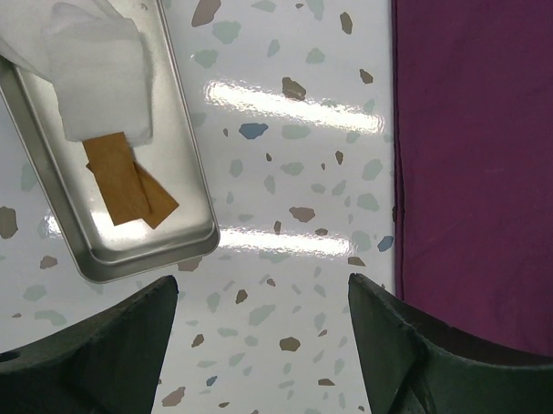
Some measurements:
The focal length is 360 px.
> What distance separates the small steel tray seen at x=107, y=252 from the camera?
Estimated at 239 millimeters.
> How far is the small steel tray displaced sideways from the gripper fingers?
Looks like 110 millimeters to the left.
